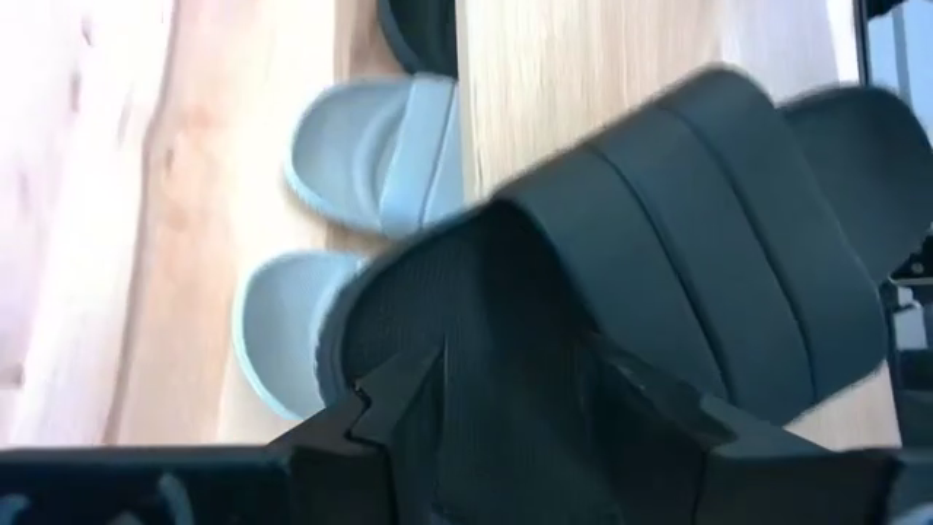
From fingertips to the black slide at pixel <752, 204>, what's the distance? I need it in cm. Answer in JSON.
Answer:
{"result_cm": 6.8}
